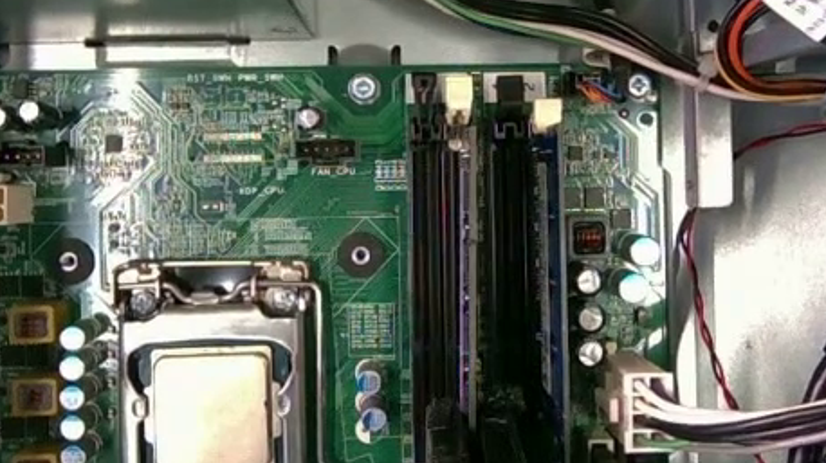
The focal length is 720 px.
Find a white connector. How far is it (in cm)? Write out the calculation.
Position in the image: (626, 370)
Edges: (631, 453), (637, 354)
Apparent size = √((637 − 631)² + (453 − 354)²) = 99 px
True size ≈ 2.3 cm
Distance = focal length × true size ÷ apparent size = 720 × 2.3 ÷ 99 = 16.7 cm
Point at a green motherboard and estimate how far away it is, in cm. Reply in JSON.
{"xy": [121, 271], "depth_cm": 18.1}
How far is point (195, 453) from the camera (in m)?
0.178
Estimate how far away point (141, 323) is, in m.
0.179
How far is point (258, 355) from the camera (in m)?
0.179
